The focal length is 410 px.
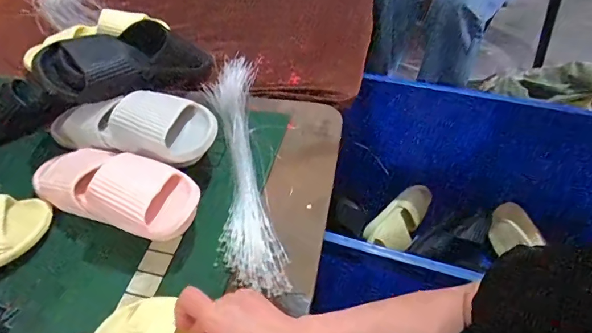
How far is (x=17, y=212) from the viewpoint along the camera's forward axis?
1.807 ft

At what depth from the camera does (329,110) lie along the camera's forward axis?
2.272ft

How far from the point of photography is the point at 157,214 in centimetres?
50.8

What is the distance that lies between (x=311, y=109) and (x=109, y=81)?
33.0cm

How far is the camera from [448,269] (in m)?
0.623

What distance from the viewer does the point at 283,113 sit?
699mm

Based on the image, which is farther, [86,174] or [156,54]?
[156,54]

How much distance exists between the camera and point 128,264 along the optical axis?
541 mm

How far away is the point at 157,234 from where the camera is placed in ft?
1.660

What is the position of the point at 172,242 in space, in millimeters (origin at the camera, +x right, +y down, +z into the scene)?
(-166, 103, 548)

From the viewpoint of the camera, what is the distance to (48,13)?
98.8 cm

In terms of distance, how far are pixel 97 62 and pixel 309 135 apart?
35.8 centimetres

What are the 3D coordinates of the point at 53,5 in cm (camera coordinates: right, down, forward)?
(-60.3, -39.9, 100.9)

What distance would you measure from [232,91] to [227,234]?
29.1 cm

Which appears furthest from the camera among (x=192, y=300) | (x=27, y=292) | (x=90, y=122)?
(x=90, y=122)

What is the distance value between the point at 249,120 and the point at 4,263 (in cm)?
38.6

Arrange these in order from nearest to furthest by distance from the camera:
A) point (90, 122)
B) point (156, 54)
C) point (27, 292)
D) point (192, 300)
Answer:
point (192, 300) < point (27, 292) < point (90, 122) < point (156, 54)

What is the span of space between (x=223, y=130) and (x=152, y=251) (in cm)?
22.6

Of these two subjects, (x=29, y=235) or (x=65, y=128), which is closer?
(x=29, y=235)

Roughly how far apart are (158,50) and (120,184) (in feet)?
0.906

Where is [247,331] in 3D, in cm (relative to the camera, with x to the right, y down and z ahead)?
(-4.5, 15.4, 38.1)

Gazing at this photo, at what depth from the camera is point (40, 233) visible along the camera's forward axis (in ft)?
1.789

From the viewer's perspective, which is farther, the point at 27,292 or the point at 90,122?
the point at 90,122
